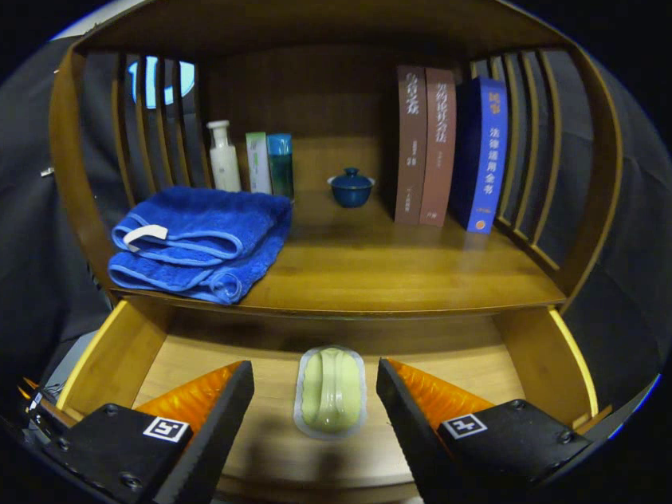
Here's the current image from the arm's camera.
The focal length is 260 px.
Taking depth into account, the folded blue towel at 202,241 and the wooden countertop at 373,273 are 170 millimetres apart.
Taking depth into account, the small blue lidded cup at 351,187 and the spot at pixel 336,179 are 44 millimetres apart.
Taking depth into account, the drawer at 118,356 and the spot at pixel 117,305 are 69 millimetres apart.
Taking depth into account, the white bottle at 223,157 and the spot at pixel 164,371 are 371 millimetres apart.
